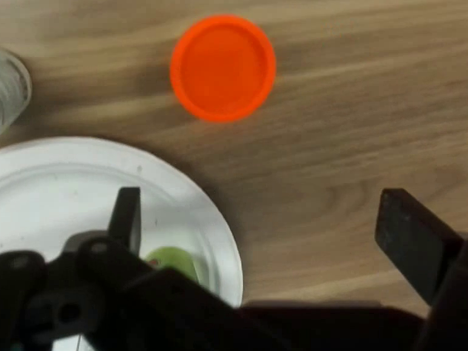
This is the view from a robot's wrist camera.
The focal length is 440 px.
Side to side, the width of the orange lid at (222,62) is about 0.05 meters.
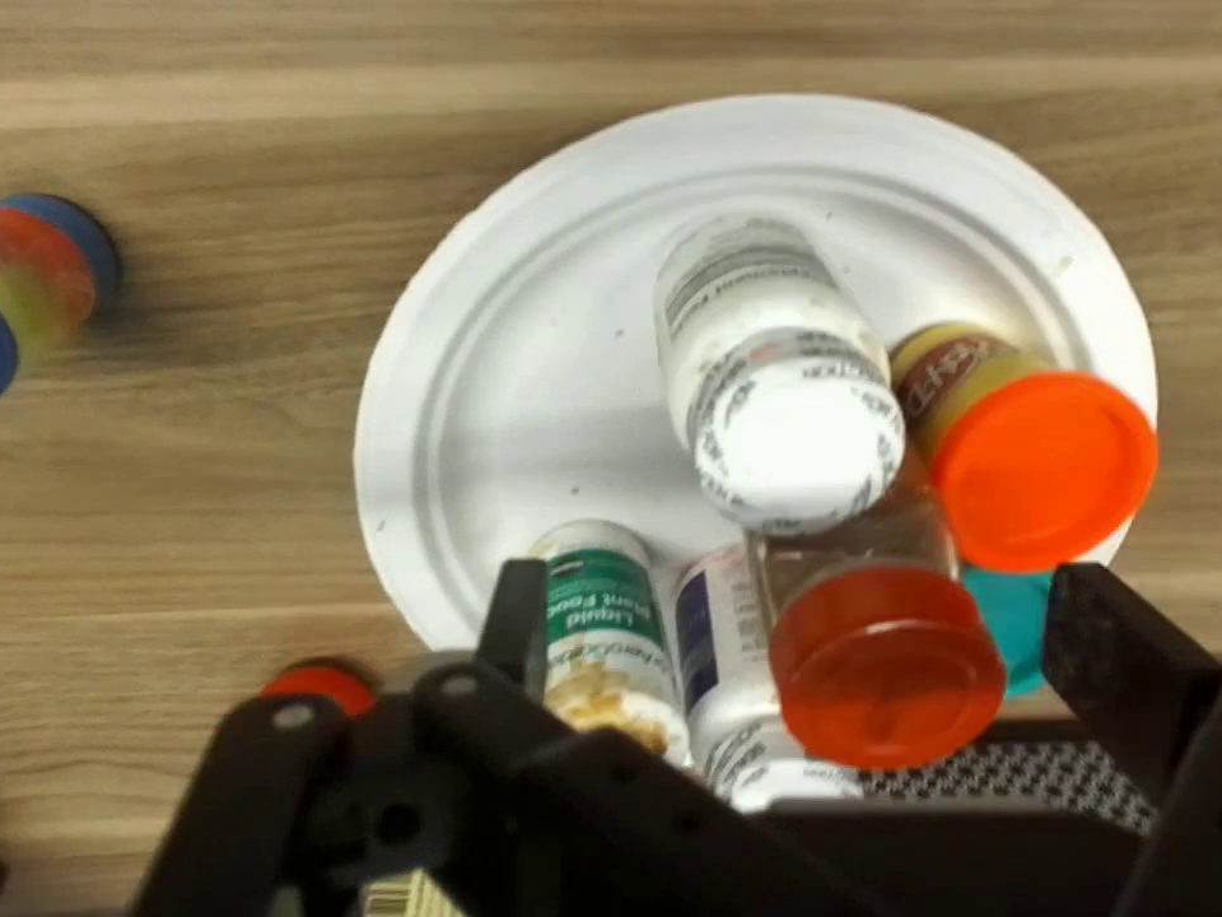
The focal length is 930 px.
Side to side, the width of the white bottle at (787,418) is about 0.04 meters.
